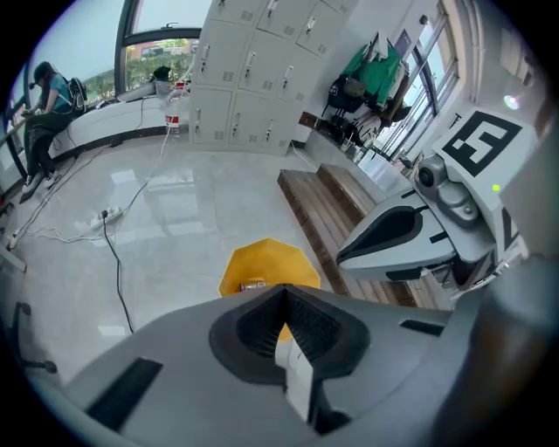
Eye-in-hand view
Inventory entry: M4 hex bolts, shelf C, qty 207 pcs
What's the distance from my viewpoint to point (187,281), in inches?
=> Depth: 17.4 inches.
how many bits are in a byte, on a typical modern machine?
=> 8 bits
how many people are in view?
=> just one
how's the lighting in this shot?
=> bright, with daylight from the windows
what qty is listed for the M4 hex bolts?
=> 207 pcs
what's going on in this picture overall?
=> A wide-angle view of a bright room with a shiny tiled floor, lockers, wooden steps and hanging clothes, with gripper parts and a yellow octagonal object in the foreground.
